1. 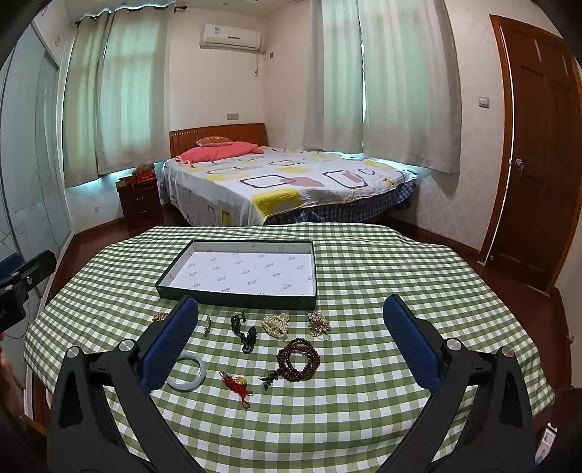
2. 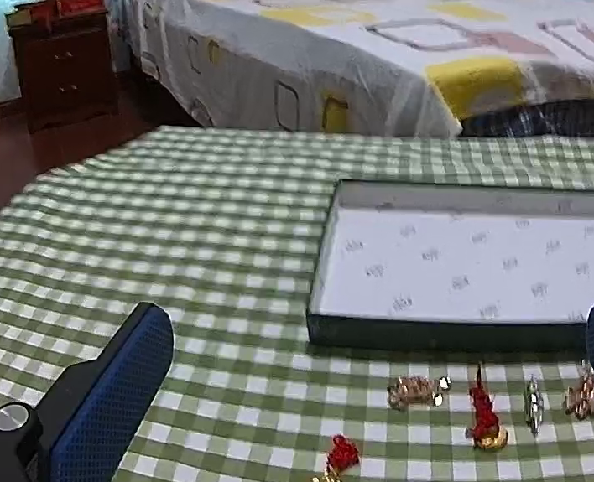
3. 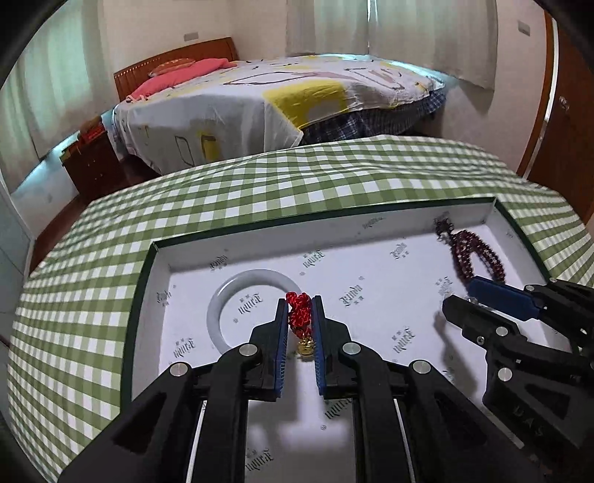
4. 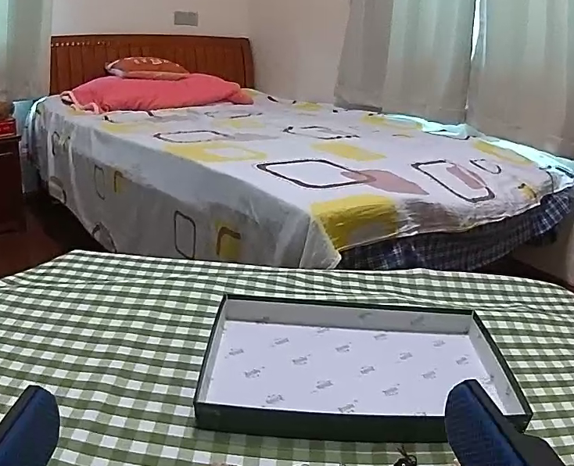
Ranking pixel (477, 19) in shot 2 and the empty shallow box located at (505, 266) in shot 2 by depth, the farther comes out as pixel (477, 19) in shot 2.
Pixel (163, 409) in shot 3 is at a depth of 0.04 m.
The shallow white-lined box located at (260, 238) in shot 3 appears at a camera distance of 0.17 m.
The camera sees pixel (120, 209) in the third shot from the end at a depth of 0.58 m.
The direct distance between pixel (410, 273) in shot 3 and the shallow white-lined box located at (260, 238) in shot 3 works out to 0.12 m.
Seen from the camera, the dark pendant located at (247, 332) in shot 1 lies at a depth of 0.35 m.
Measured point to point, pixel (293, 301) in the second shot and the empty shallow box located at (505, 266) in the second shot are 0.20 m apart.
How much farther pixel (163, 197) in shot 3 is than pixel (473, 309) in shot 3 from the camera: 0.16 m.
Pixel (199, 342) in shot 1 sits 0.32 m from the camera.
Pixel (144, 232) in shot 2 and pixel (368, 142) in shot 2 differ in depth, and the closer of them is pixel (144, 232) in shot 2.
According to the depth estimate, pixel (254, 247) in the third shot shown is 0.17 m from the camera.
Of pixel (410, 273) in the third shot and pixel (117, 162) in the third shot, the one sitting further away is pixel (117, 162) in the third shot.
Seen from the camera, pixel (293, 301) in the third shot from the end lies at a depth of 0.44 m.
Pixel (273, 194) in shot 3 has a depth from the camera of 0.24 m.
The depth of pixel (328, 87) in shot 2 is 0.95 m.
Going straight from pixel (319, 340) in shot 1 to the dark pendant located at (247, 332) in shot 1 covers 0.12 m.
